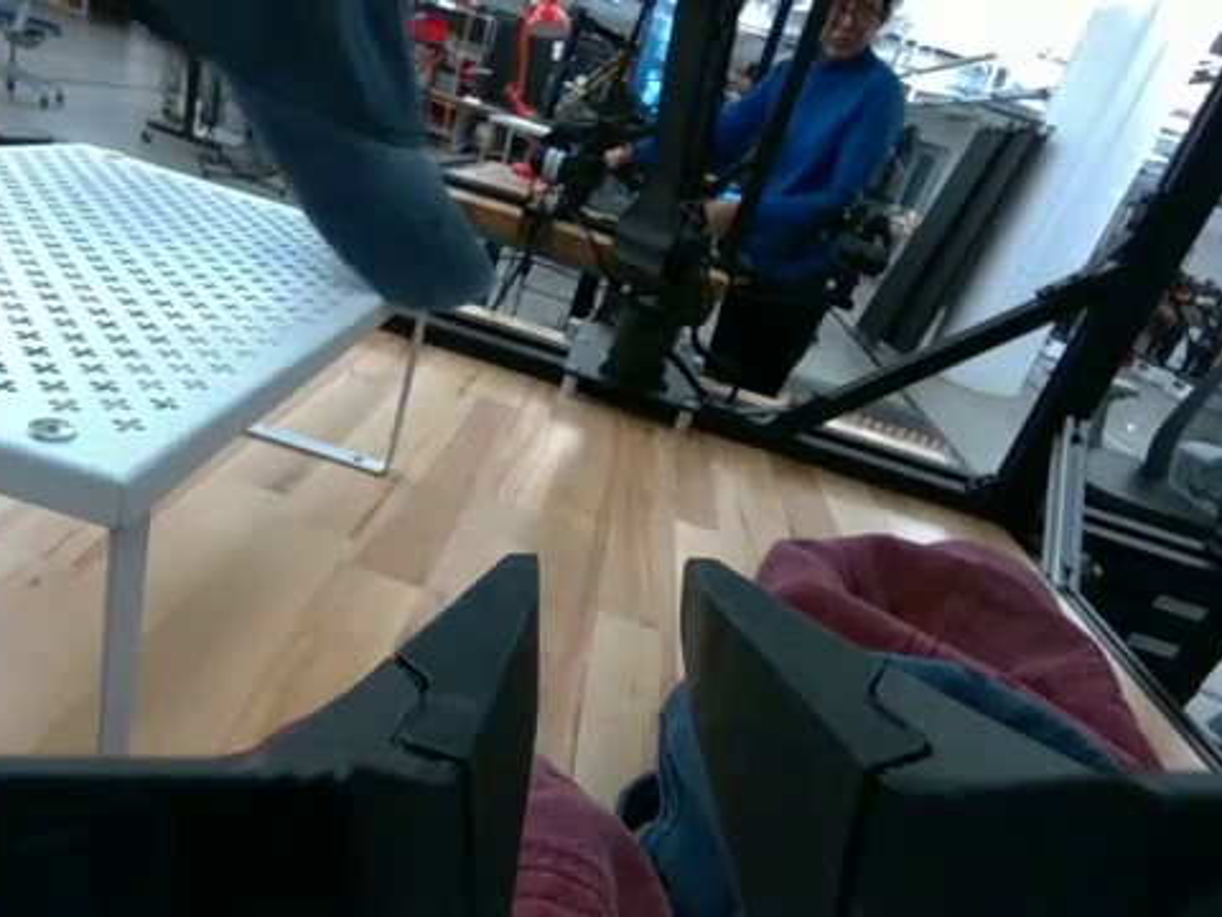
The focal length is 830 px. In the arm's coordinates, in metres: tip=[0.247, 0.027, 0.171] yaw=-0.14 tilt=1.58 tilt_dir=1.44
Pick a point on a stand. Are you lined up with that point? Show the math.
Stand: at (6, 284)
Spot straight below the gripper: below the image
Offset right in the image ~ -0.176 m
Offset up in the image ~ 0.157 m
Image right, in the arm's axes = (cos(yaw), sin(yaw)) = (cos(-0.14), sin(-0.14)) = (0.990, -0.140)
Image up, in the arm's axes = (-sin(yaw), cos(yaw)) = (0.140, 0.990)
Move = offset right * image right + offset up * image up = -0.176 * (0.990, -0.140) + 0.157 * (0.140, 0.990) = (-0.152, 0.180) m
Goal = tip + move = (0.247, 0.027) + (-0.152, 0.180) = (0.095, 0.207) m
Length of the move = sqrt((-0.152)**2 + 0.180**2) = 0.236 m
Lined up (within 0.02 m)? 0.236 >= 0.02, so no
